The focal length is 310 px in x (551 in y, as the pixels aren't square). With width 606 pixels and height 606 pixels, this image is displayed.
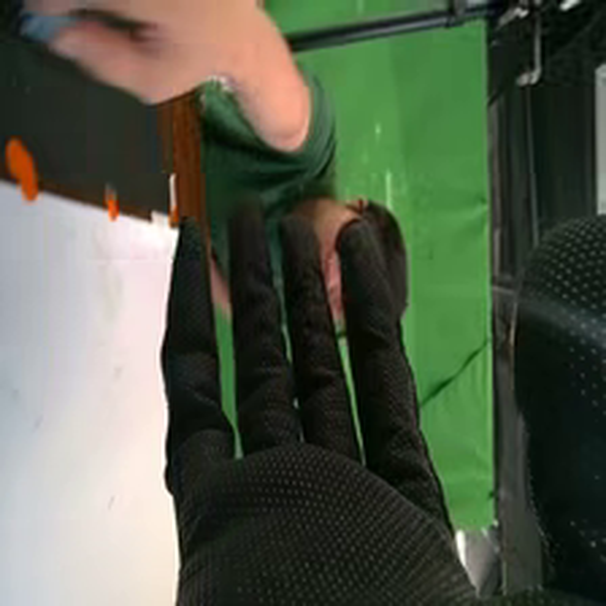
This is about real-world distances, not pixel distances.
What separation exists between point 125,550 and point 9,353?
14.5 centimetres

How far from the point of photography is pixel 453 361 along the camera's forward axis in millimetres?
1436

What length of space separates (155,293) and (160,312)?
0.016 m

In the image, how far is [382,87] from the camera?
4.453 feet

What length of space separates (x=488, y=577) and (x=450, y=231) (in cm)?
204.2

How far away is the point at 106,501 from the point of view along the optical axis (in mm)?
252

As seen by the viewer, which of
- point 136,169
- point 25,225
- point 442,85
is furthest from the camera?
point 442,85

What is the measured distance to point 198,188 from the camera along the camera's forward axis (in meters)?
0.484

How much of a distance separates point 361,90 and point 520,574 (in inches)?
95.49

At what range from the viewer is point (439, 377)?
143.9 centimetres

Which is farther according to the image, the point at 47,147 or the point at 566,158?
the point at 566,158

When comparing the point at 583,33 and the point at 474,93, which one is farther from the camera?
the point at 583,33

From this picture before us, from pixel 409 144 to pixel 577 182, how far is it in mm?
1609

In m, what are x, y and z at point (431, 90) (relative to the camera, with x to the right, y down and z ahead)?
(0.565, -0.534, 1.370)

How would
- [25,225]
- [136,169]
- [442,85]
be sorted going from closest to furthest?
1. [25,225]
2. [136,169]
3. [442,85]

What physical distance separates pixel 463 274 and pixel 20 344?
5.103 ft

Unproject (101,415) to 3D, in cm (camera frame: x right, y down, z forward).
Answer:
(-16.9, 5.3, 25.1)

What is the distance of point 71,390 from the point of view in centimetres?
22.2

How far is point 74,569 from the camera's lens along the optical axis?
21.7 cm

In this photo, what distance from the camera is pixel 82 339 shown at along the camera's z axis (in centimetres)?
23.5

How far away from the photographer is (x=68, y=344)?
0.221 metres

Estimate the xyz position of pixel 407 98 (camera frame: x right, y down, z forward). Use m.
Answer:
(0.454, -0.512, 1.368)

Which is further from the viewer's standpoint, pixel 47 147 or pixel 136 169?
pixel 136 169
